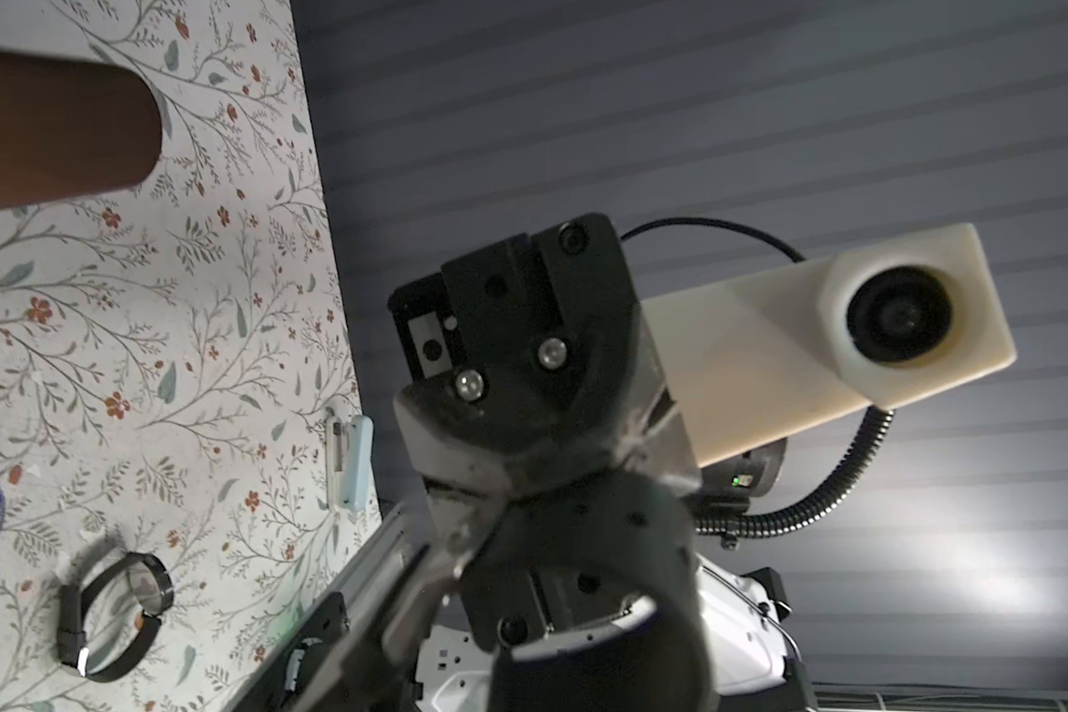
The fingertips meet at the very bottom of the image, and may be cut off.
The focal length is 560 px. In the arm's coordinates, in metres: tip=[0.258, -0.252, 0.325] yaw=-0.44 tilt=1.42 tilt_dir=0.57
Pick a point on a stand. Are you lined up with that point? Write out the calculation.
Stand: at (11, 125)
Where the gripper would land if it went straight down: left of the image
Error right in the image ≈ -0.032 m, ignoring height (the point only appears right of the landing spot because of the viewpoint)
Error up in the image ≈ 0.159 m
Image right, in the arm's axes = (cos(yaw), sin(yaw)) = (cos(-0.44), sin(-0.44)) = (0.905, -0.426)
Image up, in the arm's axes = (-sin(yaw), cos(yaw)) = (0.426, 0.905)
Move = error right × image right + error up × image up = -0.032 × (0.905, -0.426) + 0.159 × (0.426, 0.905) = (0.039, 0.158) m
Target = tip + move = (0.258, -0.252) + (0.039, 0.158) = (0.297, -0.094) m
Length of the move = √(0.039² + 0.158²) = 0.163 m
Lined up (within 0.02 m)? 0.163 ≥ 0.02, so no
